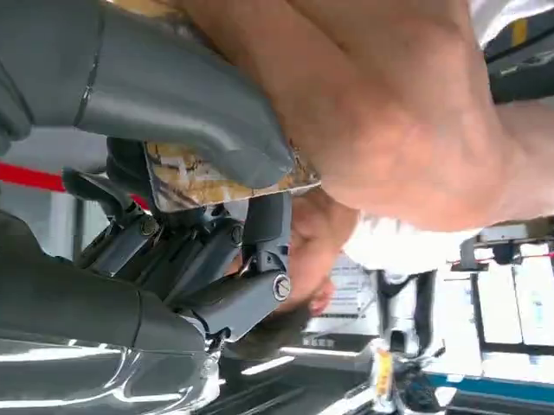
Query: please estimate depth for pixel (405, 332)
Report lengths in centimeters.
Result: 152.3 centimeters
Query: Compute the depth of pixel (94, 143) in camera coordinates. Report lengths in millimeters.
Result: 2882 millimeters
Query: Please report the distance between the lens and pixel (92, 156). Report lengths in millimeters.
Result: 3135 millimeters
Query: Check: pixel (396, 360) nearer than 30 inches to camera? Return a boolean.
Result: false
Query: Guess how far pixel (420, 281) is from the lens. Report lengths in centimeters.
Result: 160.7 centimeters
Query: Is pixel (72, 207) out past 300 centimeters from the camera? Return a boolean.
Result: true
